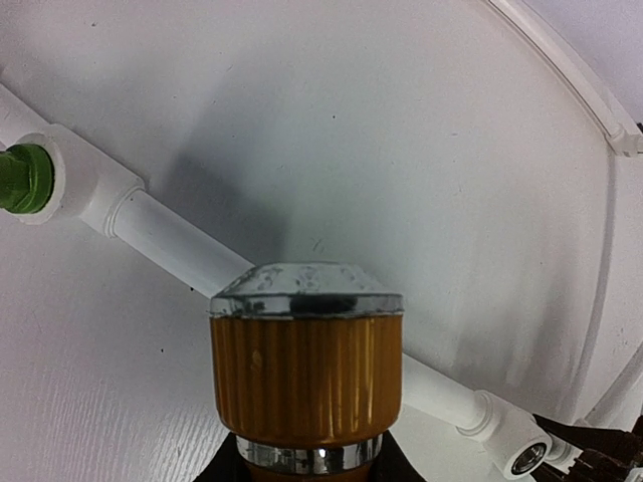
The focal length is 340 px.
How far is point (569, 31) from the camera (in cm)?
38.2
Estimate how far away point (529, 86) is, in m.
0.291
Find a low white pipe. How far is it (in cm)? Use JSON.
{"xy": [191, 255], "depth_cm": 14.2}
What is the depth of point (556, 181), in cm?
27.5
